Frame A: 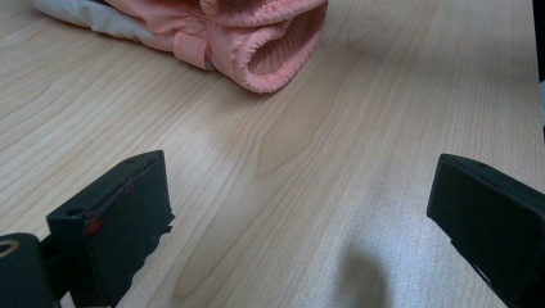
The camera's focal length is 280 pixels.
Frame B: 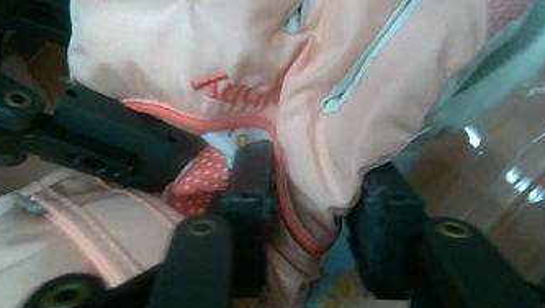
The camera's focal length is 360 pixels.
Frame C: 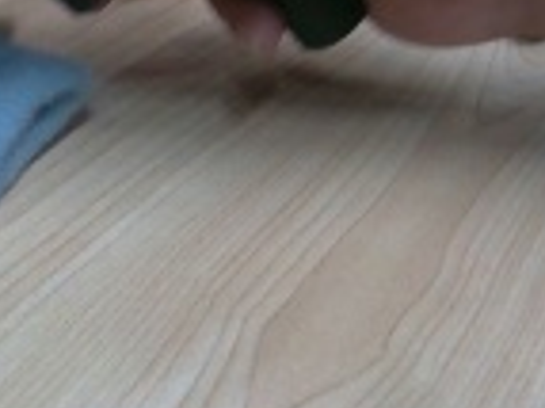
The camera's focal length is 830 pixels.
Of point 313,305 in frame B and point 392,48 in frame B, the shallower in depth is point 392,48 in frame B.
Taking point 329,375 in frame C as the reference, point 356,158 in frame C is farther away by 0.060 meters.
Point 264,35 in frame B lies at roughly 0.088 meters from the camera.
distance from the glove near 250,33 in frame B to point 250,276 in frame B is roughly 0.056 meters
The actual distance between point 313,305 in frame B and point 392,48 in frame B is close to 0.120 meters.
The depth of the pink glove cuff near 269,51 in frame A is 0.168 meters.
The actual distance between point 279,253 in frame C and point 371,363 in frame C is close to 0.035 meters.
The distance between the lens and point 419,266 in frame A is 0.110 meters.
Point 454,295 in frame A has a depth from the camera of 0.104 meters.
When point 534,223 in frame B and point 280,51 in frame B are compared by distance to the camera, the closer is point 280,51 in frame B.
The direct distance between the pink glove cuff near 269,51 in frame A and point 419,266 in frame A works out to 0.136 meters.
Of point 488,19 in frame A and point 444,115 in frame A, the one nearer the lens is point 444,115 in frame A.
